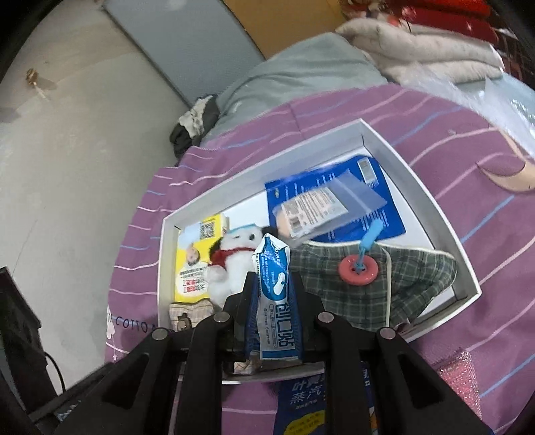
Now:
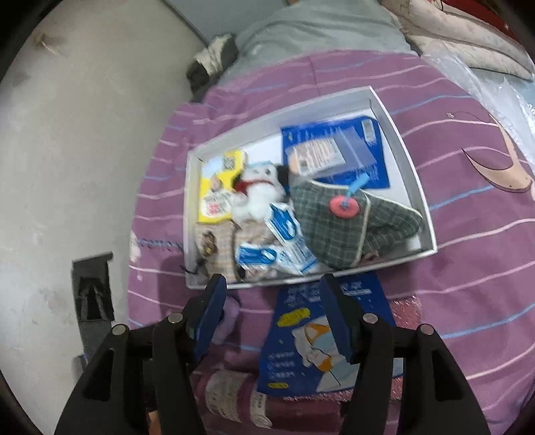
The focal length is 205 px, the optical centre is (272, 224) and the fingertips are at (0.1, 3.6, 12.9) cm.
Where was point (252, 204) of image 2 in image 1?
[232, 279]
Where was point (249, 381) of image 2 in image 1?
out of view
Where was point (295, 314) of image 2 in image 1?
[308, 420]
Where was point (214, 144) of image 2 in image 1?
[191, 208]
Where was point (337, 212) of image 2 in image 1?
[350, 279]
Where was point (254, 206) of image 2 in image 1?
[235, 281]
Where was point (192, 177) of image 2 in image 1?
[167, 247]
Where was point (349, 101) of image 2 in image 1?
[340, 142]
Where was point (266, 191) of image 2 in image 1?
[249, 261]
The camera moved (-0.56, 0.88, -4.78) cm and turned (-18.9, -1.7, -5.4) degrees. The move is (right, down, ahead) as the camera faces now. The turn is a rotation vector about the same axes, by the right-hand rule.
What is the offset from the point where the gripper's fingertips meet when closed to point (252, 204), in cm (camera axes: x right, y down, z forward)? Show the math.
Same point in image 1: (232, 279)
Lens distortion: too large to triangulate
Depth by eye ~ 19.5 cm
Right of the camera = (x - centre x) * depth / focal length = (252 - 272) * 19.5 / 205 = -1.9 cm
Down from the camera = (y - centre y) * depth / focal length = (204 - 224) * 19.5 / 205 = -1.9 cm
From the fingertips = (right, down, depth) - fingertips = (-1.9, -1.9, 19.5) - (0.1, 3.6, 12.9) = (-2.0, -5.5, 6.6) cm
Is that point where the fingertips would close? no
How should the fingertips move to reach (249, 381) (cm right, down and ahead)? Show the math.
Same point in image 1: out of view, so can't triangulate
Depth by eye ~ 14.1 cm
Right of the camera ~ -2.0 cm
Down from the camera ~ 13.8 cm
From the fingertips = (right, down, depth) - fingertips = (-2.0, 13.8, 14.1) - (0.1, 3.6, 12.9) = (-2.1, 10.2, 1.2) cm
Is that point where the fingertips would close? no
